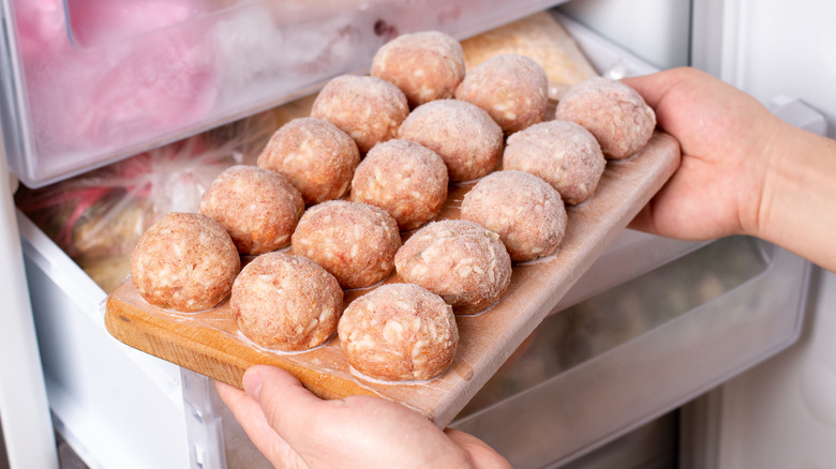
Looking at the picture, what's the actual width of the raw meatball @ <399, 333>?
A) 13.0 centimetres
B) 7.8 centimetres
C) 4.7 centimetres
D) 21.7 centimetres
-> C)
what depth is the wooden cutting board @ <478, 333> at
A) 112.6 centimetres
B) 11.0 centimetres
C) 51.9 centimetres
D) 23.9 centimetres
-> C)
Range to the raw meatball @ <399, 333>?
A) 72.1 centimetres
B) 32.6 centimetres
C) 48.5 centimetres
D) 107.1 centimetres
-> C)
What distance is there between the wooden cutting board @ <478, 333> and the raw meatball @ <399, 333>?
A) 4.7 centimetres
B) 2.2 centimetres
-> A)
